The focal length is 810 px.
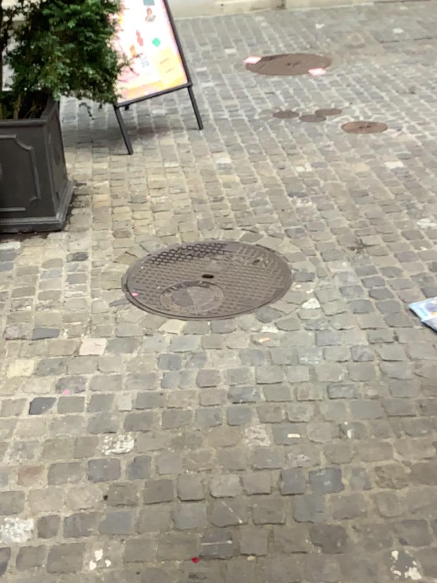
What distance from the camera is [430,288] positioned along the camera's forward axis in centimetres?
324

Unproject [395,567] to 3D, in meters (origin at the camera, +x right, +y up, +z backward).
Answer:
(0.46, -0.71, -2.08)

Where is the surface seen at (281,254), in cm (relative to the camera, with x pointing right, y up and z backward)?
(28, 16, -359)

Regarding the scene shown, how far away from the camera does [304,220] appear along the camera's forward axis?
3889mm

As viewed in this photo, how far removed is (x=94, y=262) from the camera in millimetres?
3598

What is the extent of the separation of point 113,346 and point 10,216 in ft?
3.83

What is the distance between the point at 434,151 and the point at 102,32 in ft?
6.74

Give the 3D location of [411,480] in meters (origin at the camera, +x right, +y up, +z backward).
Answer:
(0.56, -0.54, -2.34)

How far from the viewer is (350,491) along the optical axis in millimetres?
2318

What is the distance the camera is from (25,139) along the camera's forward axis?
373 cm

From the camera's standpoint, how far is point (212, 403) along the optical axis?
2.68m

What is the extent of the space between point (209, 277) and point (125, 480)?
47.9 inches

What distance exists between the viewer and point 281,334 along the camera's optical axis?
3.01 m

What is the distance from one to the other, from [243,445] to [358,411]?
0.40m

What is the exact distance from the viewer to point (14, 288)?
11.2ft

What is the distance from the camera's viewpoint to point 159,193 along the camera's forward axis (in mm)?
4269
